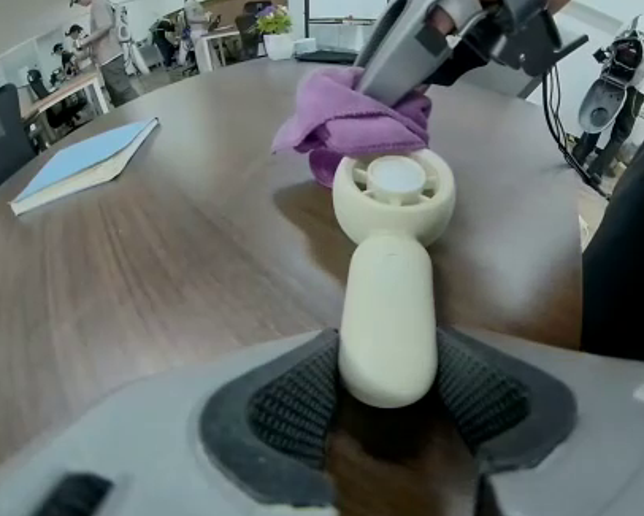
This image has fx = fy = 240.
- Of the two, the small cream hand-held fan at (x=389, y=275) and the cloth at (x=349, y=123), which is closest to the camera?
- the small cream hand-held fan
- What's the distance from my viewpoint to the spot at (x=273, y=124) in millimetres?
- roughly 266 mm
- Distance between the spot at (x=357, y=170) and the cloth at (x=349, y=123) please
Use millimetres.
- roughly 30 mm
